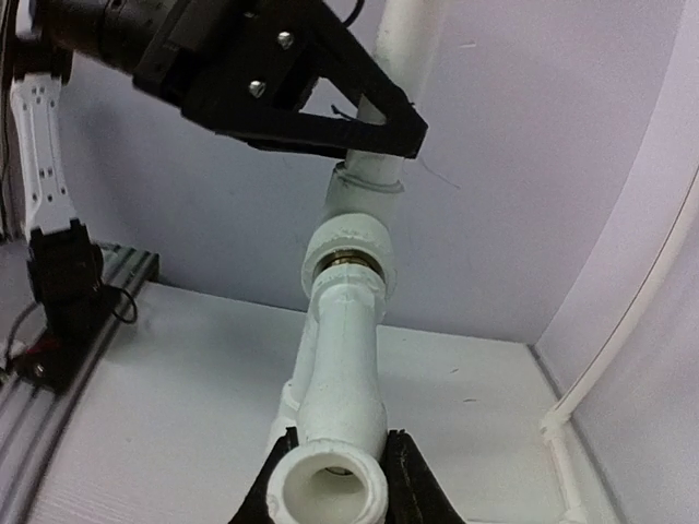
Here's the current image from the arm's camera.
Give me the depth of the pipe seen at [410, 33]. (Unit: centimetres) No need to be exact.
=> 13 centimetres
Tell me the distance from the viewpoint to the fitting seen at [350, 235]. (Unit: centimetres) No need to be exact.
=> 15 centimetres
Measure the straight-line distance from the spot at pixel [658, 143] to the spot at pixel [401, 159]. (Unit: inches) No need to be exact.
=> 24 inches
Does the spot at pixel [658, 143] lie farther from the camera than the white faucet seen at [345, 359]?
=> Yes
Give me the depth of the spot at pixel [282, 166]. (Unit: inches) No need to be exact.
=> 20 inches
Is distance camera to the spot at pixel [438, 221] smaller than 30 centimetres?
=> No
